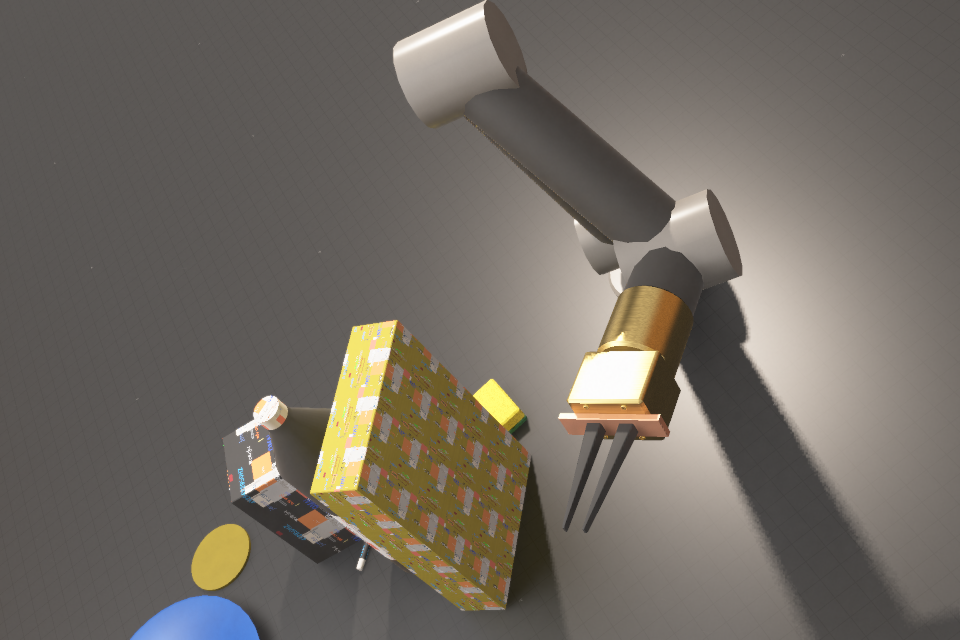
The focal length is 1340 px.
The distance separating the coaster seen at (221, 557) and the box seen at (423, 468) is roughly 0.46 metres.
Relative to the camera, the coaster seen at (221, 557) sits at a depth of 1.68 metres.
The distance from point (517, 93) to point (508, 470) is 0.50 metres.
